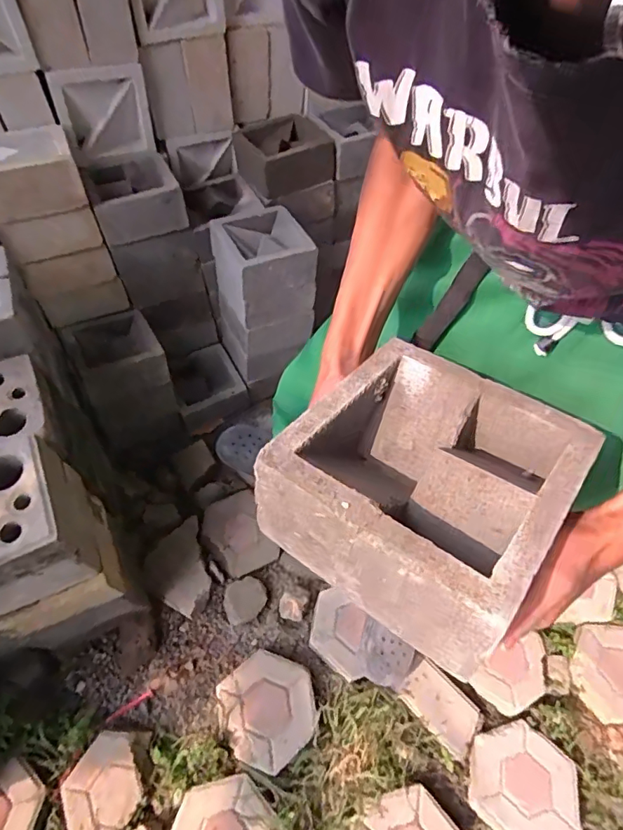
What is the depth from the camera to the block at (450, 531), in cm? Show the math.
Opposite edges: (260, 452), (530, 589)
True size across the line of sight ≈ 24.6 cm
Size in the image = √((530 - 260)² + (589 - 452)²) = 303 px
Focal length ≈ 490 px
Distance from the camera = focal length × true size / size in the image = 490 × 24.6 / 303 = 39.8 cm
